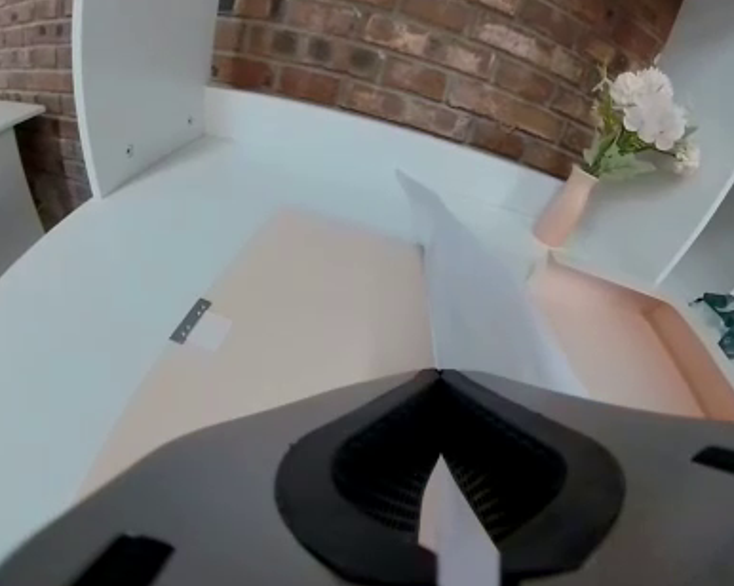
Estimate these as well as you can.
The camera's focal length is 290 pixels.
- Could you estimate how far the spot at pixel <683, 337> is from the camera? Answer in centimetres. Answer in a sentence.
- From the viewpoint of this photo, the spot at pixel <683, 337> is 21.2 cm away.
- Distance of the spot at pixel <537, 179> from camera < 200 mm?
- nope
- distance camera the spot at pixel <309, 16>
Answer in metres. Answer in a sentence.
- The camera is separated from the spot at pixel <309, 16> by 0.333 m.
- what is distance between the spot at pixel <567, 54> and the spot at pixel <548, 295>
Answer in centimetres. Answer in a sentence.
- Measured point to point, the spot at pixel <567, 54> and the spot at pixel <548, 295> are 42.7 cm apart.
